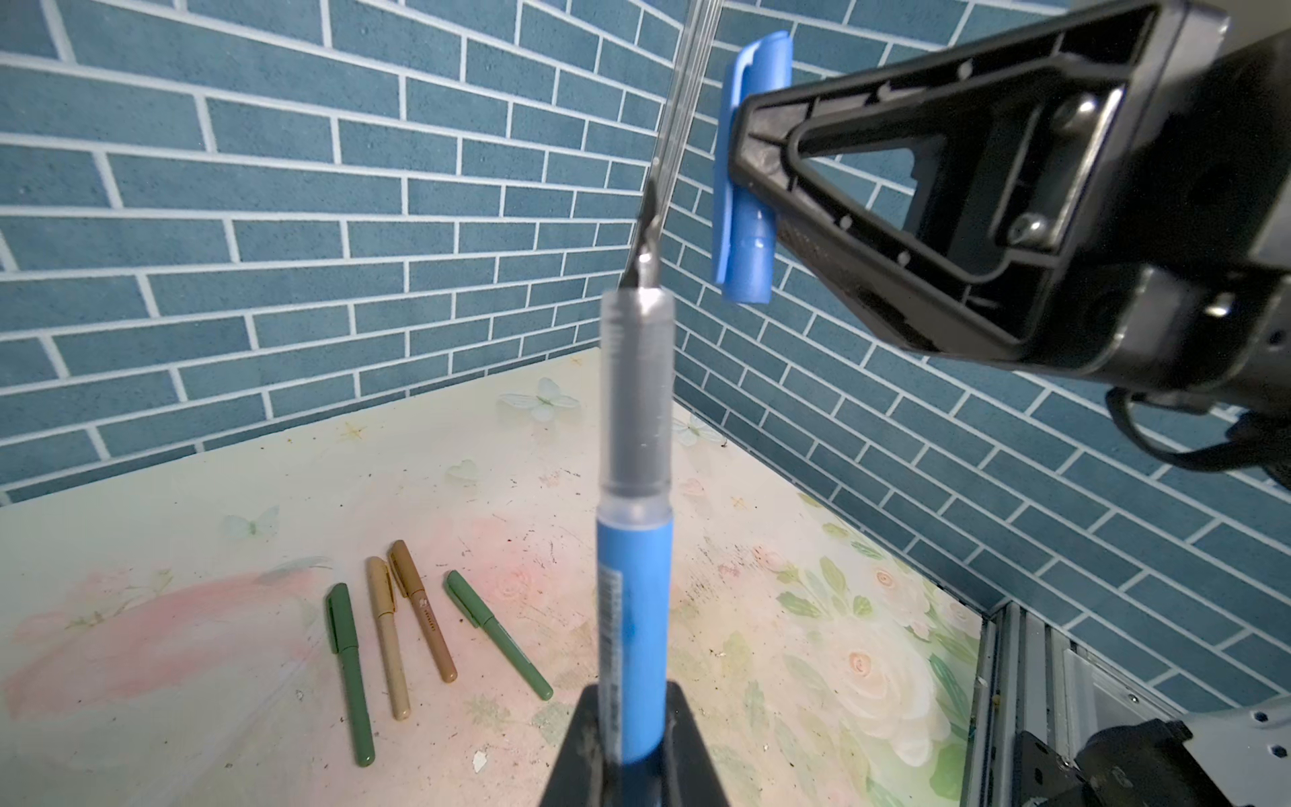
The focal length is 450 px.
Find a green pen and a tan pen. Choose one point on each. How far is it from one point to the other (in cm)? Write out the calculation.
Green pen: at (459, 590), depth: about 40.9 cm
Tan pen: at (401, 561), depth: about 41.6 cm
Offset in the image plane: about 6.0 cm
Depth offset = 41.6 - 40.9 = 0.7 cm
Distance = sqrt(offset in the image plane^2 + depth offset^2) = sqrt(6.0^2 + 0.7^2) = 6.0 cm
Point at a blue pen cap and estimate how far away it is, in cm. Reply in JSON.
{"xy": [737, 270], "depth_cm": 11.2}
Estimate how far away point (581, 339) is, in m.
0.842
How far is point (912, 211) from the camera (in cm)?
12.0
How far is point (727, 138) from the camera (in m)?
0.101
